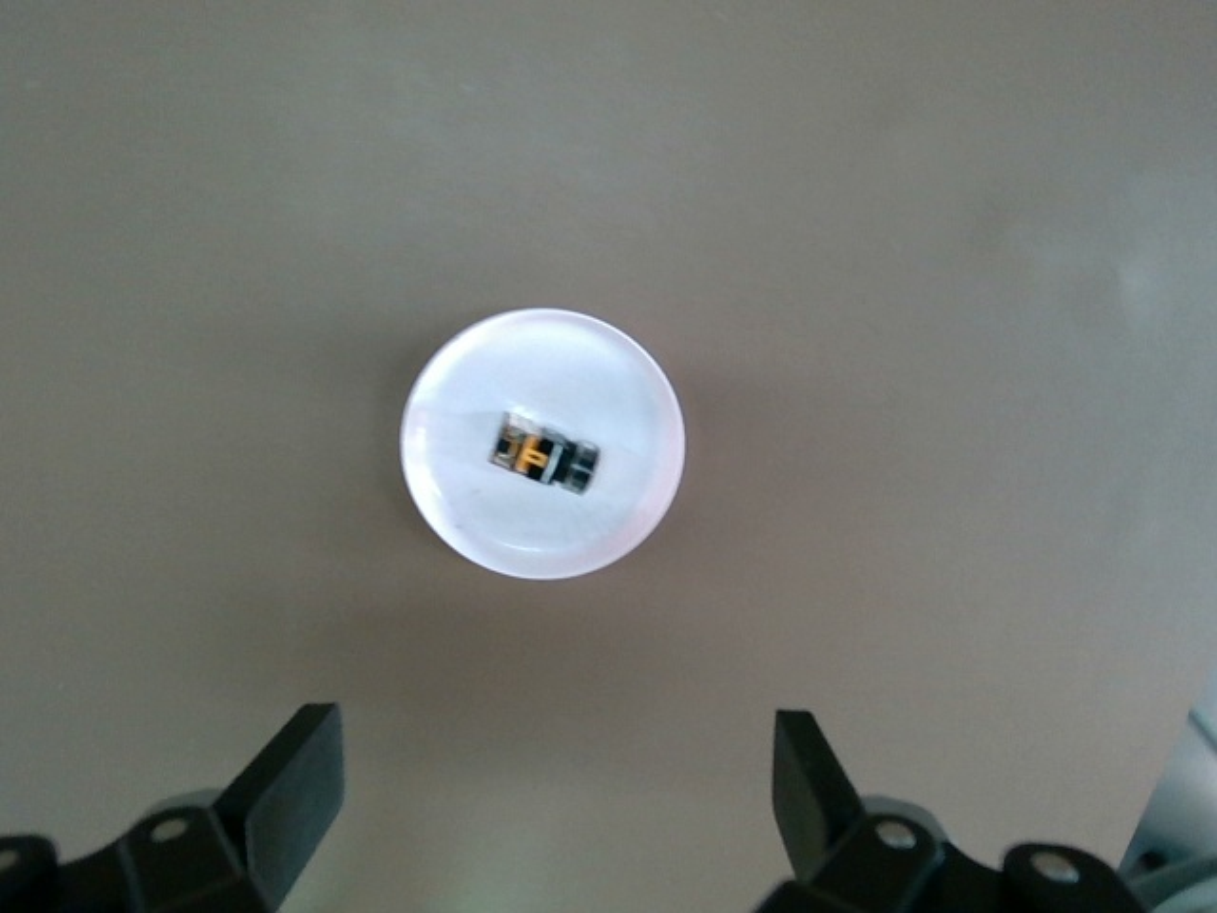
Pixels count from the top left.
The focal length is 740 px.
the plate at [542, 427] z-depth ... 498 millimeters.
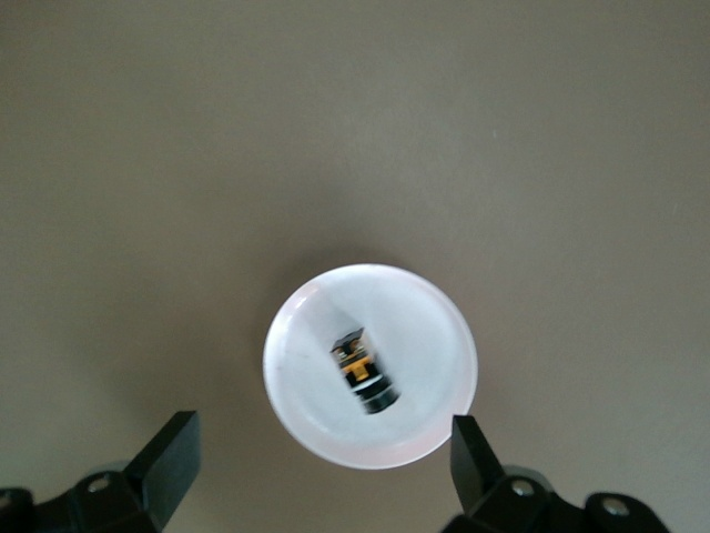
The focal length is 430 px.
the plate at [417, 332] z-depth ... 377 millimeters.
